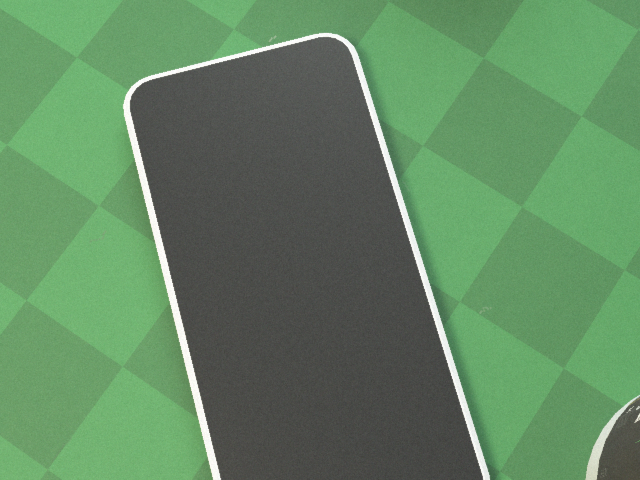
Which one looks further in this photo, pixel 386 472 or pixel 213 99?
pixel 213 99

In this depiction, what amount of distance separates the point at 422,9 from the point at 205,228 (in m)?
0.099

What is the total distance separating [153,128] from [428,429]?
11.8cm

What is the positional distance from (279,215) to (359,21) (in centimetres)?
7.1

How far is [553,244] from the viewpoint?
341 mm

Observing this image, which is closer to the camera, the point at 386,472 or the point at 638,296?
the point at 386,472

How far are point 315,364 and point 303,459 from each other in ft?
0.086

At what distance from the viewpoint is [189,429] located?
1.068 ft

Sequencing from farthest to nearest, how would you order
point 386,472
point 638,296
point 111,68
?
1. point 111,68
2. point 638,296
3. point 386,472

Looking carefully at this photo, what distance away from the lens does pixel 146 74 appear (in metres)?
0.357

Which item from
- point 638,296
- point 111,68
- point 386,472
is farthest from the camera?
point 111,68

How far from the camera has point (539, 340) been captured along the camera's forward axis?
0.332m

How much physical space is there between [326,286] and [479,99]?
0.252ft

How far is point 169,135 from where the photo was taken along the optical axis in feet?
1.123

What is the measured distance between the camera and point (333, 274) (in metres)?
0.330

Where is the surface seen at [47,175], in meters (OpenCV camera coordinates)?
(-0.081, -0.019, 0.348)

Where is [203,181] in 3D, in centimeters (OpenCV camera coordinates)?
(-3.4, -1.7, 33.8)

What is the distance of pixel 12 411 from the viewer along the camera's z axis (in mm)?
327

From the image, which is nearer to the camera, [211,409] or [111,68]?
[211,409]

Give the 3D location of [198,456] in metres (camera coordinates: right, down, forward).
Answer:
(-0.034, 0.060, 0.323)

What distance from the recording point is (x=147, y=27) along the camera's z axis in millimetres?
362

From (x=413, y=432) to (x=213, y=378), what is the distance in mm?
57

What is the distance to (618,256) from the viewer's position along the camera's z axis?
1.114 ft
